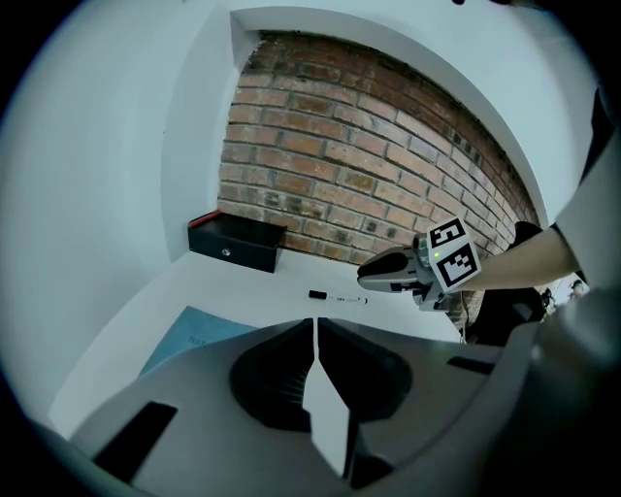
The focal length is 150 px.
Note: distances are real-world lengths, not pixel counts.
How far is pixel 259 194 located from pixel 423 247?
42.7cm

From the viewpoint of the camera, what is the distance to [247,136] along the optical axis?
0.342m

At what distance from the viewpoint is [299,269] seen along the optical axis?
0.407 meters

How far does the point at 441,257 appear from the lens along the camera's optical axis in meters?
0.152

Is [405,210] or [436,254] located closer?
[436,254]

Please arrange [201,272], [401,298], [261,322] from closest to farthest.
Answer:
[261,322] < [201,272] < [401,298]

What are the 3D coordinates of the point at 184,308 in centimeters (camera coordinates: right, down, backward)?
(-22.5, 10.9, -19.9)

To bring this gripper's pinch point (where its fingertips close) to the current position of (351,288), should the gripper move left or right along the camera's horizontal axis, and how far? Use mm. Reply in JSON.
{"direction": "right", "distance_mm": 99}

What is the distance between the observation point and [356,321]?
28.5 cm

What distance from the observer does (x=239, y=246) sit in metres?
0.325

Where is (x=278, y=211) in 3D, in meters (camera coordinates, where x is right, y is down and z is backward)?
(-0.104, -0.110, -0.440)

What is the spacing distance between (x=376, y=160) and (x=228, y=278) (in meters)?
0.502

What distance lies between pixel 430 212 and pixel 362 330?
554 millimetres

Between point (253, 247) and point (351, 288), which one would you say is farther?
point (351, 288)

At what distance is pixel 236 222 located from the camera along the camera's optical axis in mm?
400

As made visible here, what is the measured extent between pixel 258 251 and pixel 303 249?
18.6 centimetres

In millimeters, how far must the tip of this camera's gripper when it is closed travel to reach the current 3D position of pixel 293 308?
191

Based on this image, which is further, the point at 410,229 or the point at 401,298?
the point at 410,229

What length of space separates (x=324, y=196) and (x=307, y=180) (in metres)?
0.070

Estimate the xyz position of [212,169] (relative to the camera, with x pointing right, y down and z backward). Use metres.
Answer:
(-0.295, -0.229, -0.356)

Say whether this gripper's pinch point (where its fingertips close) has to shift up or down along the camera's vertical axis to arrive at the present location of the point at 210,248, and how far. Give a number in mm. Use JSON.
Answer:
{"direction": "up", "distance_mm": 50}

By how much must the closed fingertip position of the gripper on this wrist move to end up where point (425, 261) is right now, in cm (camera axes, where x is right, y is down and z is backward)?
(16.1, -3.1, -7.7)

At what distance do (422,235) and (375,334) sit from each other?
0.215 meters

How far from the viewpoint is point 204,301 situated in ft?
0.747

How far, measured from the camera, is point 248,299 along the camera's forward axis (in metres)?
0.268

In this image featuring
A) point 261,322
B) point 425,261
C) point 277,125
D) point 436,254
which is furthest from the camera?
point 277,125

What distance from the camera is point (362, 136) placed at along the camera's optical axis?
346mm
